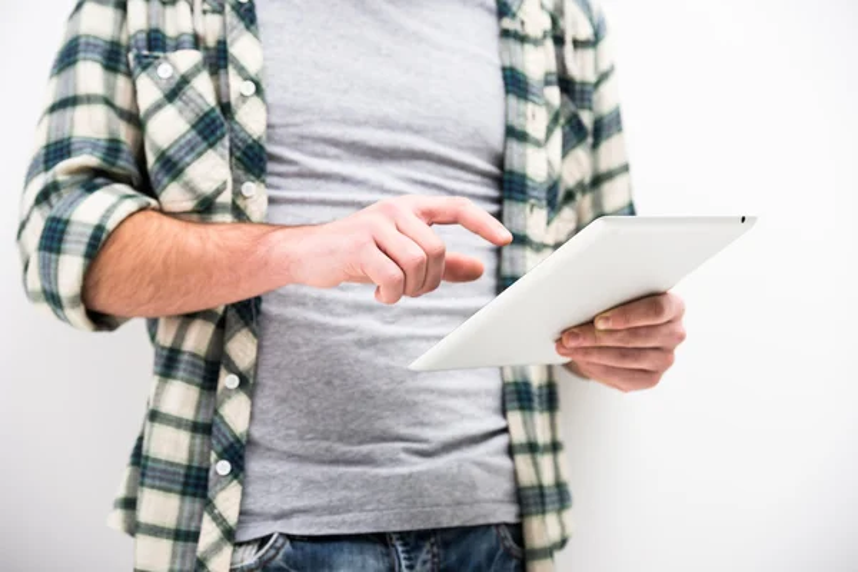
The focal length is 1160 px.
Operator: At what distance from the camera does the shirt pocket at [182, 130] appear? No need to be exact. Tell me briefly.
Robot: Around 1.03 m.
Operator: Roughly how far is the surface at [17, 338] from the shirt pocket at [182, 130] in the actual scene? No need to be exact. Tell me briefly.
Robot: roughly 0.38 m
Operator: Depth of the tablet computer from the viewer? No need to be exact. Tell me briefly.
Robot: I'd estimate 0.84 m.
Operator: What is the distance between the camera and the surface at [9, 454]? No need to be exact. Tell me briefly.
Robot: 1.26 m or so.
